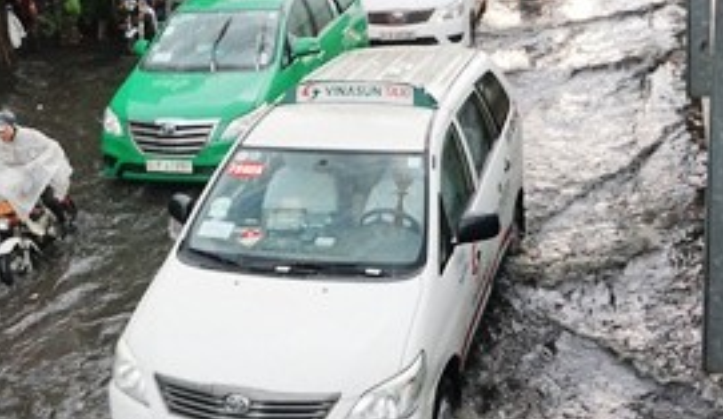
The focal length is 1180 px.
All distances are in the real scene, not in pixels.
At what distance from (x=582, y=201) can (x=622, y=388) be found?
137 inches

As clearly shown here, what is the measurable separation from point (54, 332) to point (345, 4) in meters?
6.91

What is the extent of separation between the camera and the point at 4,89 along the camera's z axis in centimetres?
1637

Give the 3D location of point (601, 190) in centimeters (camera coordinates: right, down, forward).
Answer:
(217, -18, 1123)

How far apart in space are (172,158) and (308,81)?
2963 millimetres

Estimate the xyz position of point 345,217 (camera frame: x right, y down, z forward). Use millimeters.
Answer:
(-101, 46, 7114)

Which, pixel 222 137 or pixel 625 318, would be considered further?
pixel 222 137

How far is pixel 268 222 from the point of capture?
23.3 feet

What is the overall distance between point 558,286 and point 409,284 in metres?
2.99

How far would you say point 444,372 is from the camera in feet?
21.8

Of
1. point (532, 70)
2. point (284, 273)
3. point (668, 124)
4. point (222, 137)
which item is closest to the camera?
point (284, 273)

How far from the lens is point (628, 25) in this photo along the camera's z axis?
17514 millimetres

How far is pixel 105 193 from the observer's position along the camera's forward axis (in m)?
11.8

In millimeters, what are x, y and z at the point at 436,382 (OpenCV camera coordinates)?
(387, 921, 6444)

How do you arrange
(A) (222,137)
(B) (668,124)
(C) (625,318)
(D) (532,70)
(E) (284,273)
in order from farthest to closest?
(D) (532,70)
(B) (668,124)
(A) (222,137)
(C) (625,318)
(E) (284,273)

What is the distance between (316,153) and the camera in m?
7.55

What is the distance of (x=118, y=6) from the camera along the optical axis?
19.0 meters

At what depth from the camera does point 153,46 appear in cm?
1245

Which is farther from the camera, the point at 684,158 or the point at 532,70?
the point at 532,70

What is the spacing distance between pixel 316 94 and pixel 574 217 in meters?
3.28

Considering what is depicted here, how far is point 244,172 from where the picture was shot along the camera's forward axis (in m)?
7.46

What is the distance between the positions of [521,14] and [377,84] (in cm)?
1119

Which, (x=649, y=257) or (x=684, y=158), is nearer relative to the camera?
(x=649, y=257)
